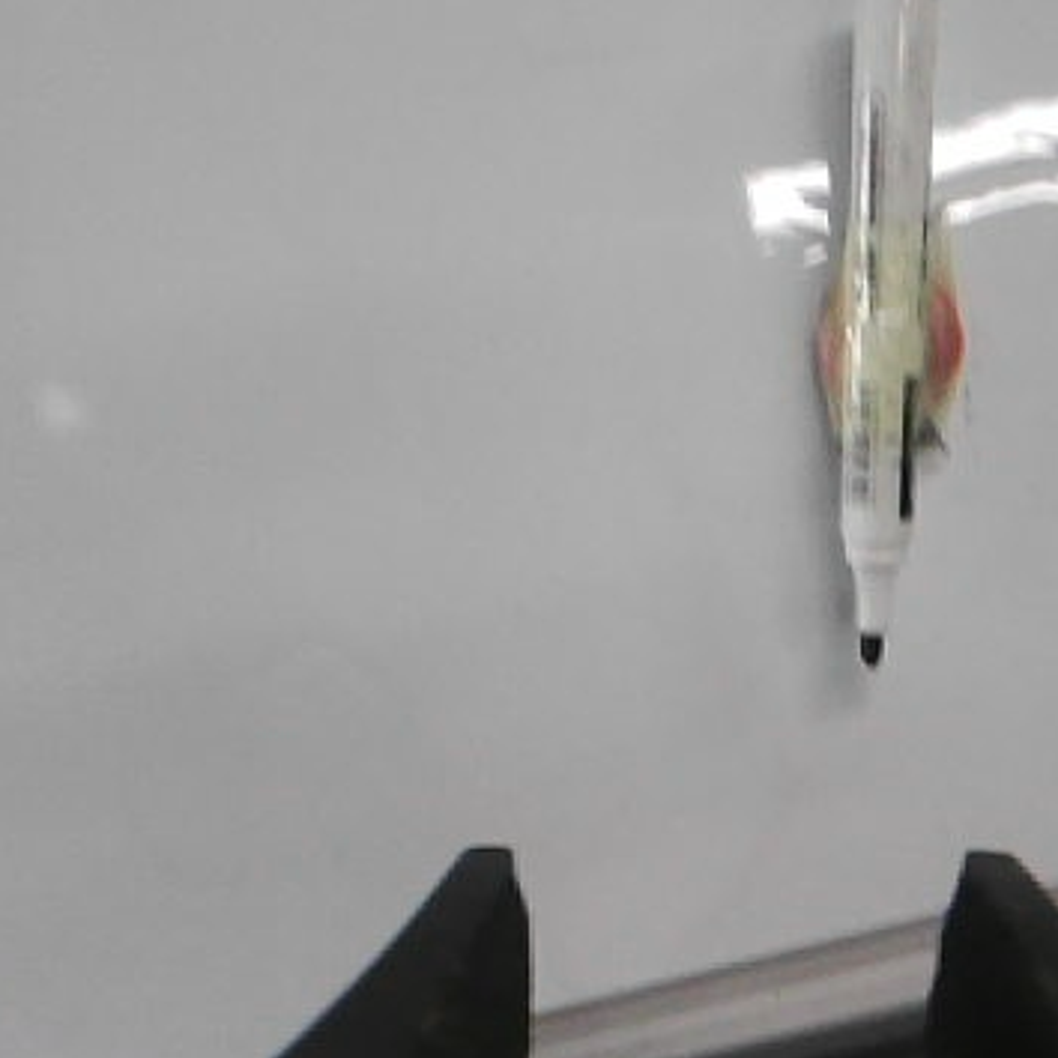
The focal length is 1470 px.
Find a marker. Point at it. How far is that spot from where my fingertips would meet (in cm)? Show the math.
Where the fingertips would meet: at (729, 953), depth ≈ 11.6 cm
Marker: at (889, 339), depth ≈ 28.1 cm
Ahead = object depth - fingertip depth = 28.1 - 11.6 = 16.5 cm
Right of the fingertips ≈ 3.0 cm
Down from the fingertips ≈ -7.0 cm
Straight-line distance = √(ahead² + right² + down²) = √(16.5² + 3.0² + (-7.0)²) = 18.2 cm
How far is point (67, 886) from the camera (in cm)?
31.8
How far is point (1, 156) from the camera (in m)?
0.291
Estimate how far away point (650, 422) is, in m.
0.305
